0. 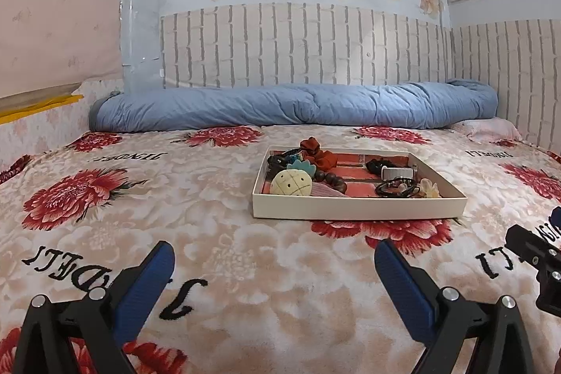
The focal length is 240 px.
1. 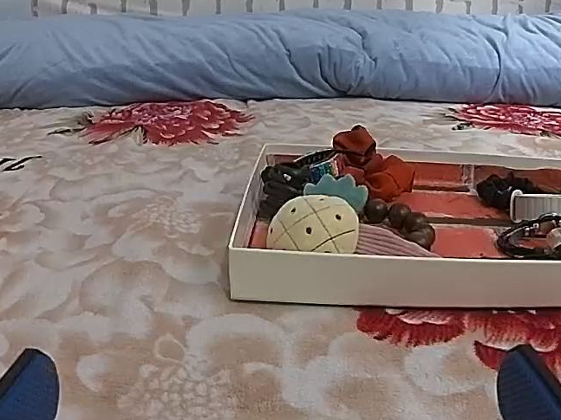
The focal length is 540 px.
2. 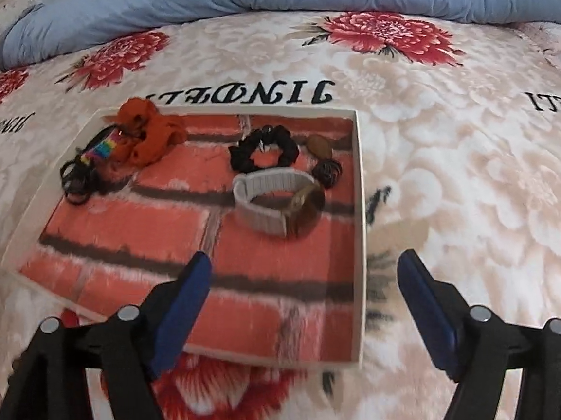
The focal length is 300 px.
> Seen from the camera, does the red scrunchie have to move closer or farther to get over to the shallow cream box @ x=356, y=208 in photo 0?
closer
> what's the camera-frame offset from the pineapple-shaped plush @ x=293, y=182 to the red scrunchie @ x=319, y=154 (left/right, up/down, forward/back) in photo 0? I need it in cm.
right: 6.4; up: 5.1; forward: 14.8
